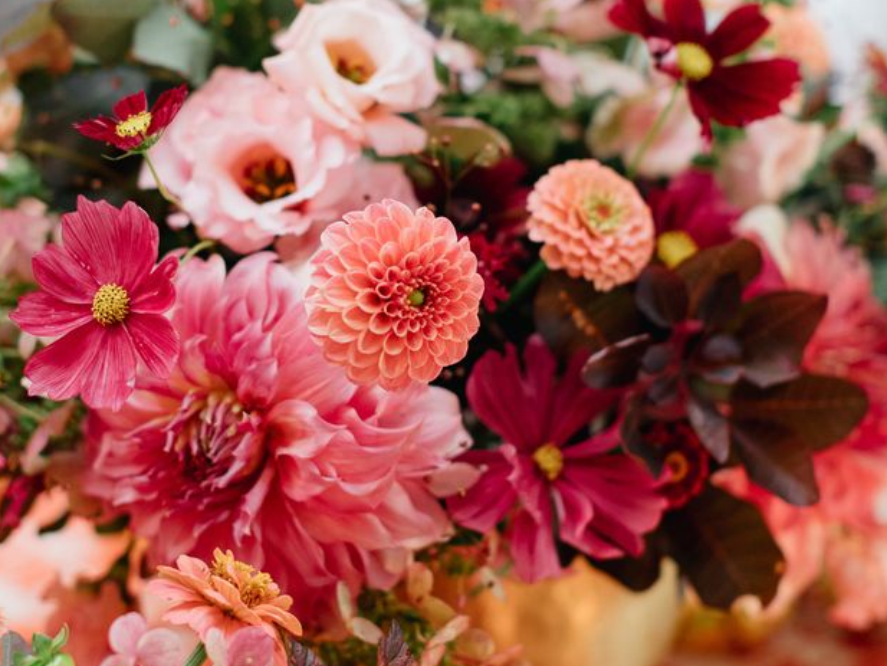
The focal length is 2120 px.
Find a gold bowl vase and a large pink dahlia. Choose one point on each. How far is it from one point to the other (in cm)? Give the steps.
Gold bowl vase: at (565, 659), depth ~ 91.5 cm
Large pink dahlia: at (273, 445), depth ~ 76.7 cm
Difference across the image ~ 16.1 cm
Depth difference = 91.5 - 76.7 = 14.8 cm
Total distance = sqrt(difference across the image**2 + depth difference**2) = sqrt(16.1**2 + 14.8**2) = 21.9 cm
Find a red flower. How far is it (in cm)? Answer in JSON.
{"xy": [101, 307], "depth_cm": 70.1}
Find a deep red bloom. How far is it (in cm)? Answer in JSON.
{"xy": [552, 463], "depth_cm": 80.7}
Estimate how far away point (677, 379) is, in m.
0.821
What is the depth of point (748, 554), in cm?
85.0
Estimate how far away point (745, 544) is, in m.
0.852
